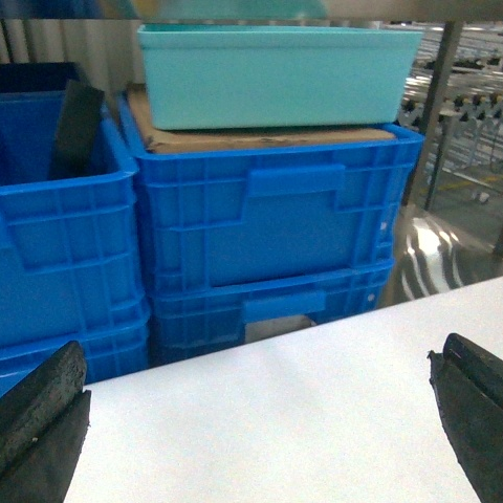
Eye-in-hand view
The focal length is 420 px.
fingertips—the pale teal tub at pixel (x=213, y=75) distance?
40.4 centimetres.

